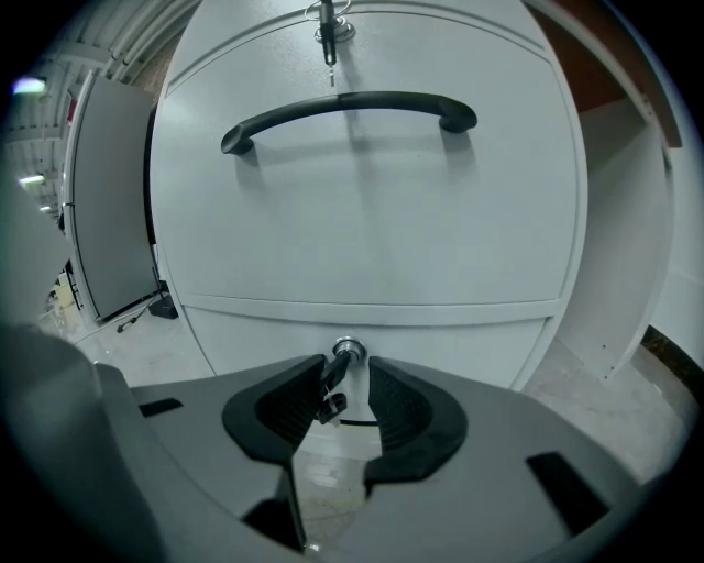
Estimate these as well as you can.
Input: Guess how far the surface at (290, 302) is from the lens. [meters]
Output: 0.088 m, roughly.
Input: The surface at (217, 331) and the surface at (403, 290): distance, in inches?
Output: Looks like 5.9 in.
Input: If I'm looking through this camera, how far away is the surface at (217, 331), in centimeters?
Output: I'd estimate 11.7 cm.
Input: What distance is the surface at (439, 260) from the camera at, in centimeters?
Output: Roughly 7.0 cm.
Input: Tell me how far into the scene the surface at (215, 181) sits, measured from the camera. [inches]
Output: About 2.7 in from the camera.
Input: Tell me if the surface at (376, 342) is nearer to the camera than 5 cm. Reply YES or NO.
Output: NO
